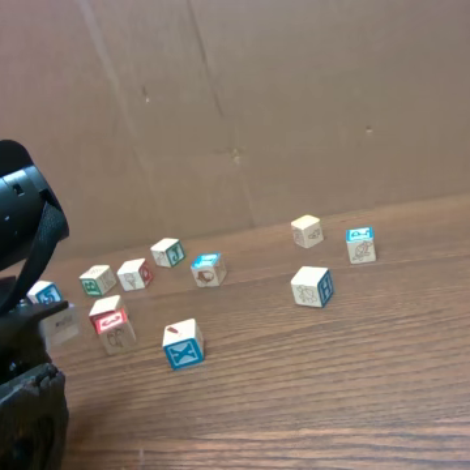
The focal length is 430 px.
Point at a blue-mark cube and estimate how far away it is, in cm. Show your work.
Location: (182, 333)
Endpoints: (176, 324), (190, 365)
Size in pixels = √((190 - 176)² + (365 - 324)²) = 43 px
Actual size ≈ 4.0 cm
Depth = focal length × actual size / size in pixels = 430 × 4.0 / 43 = 40.0 cm
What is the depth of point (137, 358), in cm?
43.0
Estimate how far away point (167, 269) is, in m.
0.600
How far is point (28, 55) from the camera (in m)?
0.588
